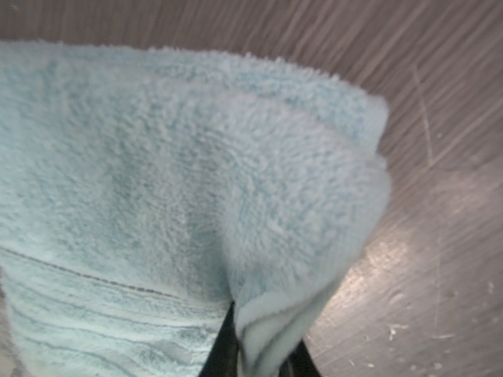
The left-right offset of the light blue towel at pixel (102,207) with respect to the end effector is 63mm left.
